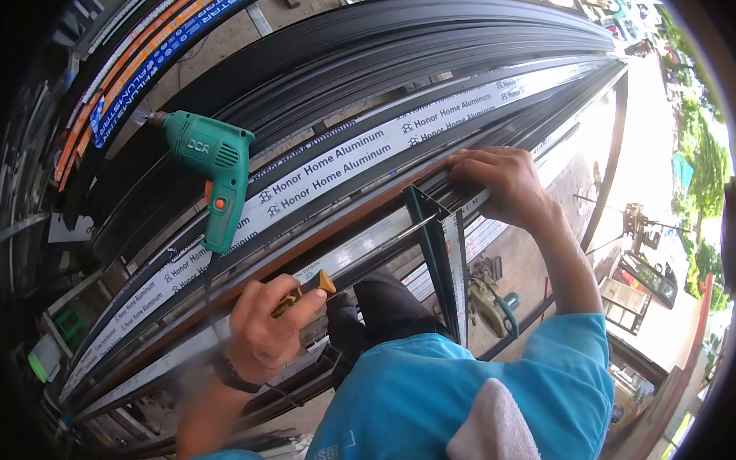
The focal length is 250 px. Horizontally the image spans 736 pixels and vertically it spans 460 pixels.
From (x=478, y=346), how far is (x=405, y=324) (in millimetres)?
1792

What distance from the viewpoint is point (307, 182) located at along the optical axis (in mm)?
343

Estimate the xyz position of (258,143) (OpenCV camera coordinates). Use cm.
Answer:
(-17.2, -13.6, 34.0)

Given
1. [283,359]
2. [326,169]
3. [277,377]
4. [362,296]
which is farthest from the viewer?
[362,296]

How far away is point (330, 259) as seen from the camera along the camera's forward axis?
0.363 m

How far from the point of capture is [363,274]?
38.8 cm

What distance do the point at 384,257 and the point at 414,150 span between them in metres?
0.177

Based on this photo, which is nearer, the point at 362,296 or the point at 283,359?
the point at 283,359

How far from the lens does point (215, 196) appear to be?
284 millimetres

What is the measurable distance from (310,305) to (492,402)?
194mm

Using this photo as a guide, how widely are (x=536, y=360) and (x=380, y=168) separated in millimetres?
341

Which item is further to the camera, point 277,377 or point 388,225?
point 277,377

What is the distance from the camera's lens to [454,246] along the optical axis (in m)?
0.293

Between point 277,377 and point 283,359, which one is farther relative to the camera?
point 277,377

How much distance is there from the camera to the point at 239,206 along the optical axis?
1.010ft

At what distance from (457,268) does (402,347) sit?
0.894 ft

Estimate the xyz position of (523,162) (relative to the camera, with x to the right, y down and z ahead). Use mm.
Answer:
(174, -77, 226)

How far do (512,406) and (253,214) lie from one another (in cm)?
39.2

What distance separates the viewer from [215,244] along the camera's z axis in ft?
0.943

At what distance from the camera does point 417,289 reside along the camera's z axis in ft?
4.349

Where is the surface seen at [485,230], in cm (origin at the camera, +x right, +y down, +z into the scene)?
(74.4, 0.1, 142.8)

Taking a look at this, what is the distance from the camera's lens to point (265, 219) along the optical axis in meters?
0.341

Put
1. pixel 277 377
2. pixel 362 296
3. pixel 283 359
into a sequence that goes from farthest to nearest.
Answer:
pixel 362 296, pixel 277 377, pixel 283 359
